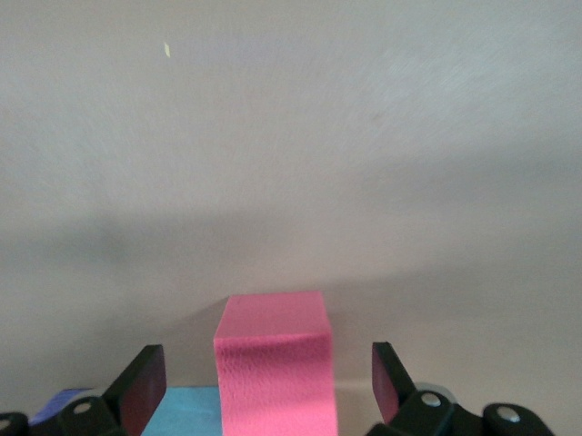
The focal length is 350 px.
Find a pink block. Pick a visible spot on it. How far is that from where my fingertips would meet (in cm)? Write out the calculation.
Where the fingertips would meet: at (270, 347), depth: about 16.4 cm
Pink block: at (274, 336), depth: about 16.7 cm
Ahead = object depth - fingertip depth = 16.7 - 16.4 = 0.3 cm
Right of the fingertips: about 0.2 cm
Down from the fingertips: about -0.4 cm
Distance = sqrt(ahead^2 + right^2 + down^2) = sqrt(0.3^2 + 0.2^2 + (-0.4)^2) = 0.5 cm
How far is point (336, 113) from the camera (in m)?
0.211
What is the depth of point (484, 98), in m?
0.211
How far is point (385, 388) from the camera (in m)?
0.128
